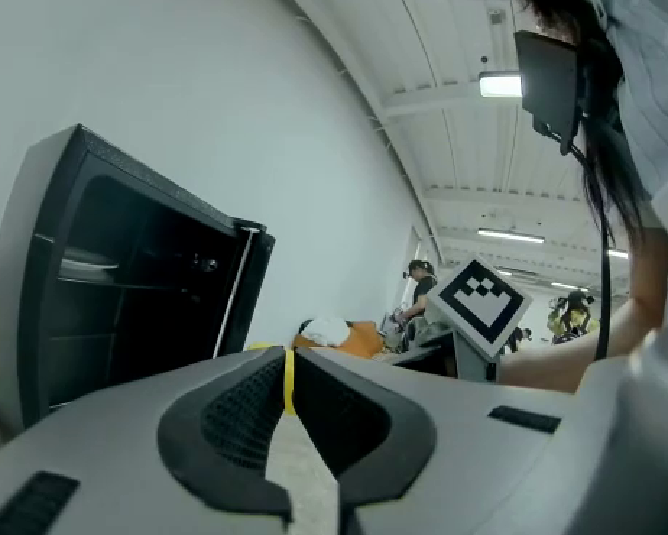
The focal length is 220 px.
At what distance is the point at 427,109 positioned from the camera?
1.694 m

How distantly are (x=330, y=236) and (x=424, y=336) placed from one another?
161.6 centimetres

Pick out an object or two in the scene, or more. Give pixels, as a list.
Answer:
- black fridge (110, 278)

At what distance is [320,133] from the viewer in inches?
55.54

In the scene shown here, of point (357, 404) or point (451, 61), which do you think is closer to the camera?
point (357, 404)

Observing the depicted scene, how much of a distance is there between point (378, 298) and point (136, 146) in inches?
111.87

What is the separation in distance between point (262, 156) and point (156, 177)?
1037mm

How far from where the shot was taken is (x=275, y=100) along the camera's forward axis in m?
1.036

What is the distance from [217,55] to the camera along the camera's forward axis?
0.678 m

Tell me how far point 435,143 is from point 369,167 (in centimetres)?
104.0

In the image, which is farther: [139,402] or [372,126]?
[372,126]

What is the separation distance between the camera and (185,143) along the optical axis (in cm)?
72.0

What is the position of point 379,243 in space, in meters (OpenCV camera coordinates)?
(0.542, -0.276, 2.600)

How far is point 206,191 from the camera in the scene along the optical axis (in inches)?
33.90

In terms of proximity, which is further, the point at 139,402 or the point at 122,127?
the point at 122,127

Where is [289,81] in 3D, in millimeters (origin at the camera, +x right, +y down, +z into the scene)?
(-238, -1186, 1080)

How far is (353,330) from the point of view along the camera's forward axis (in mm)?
2074

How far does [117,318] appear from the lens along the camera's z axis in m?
0.401
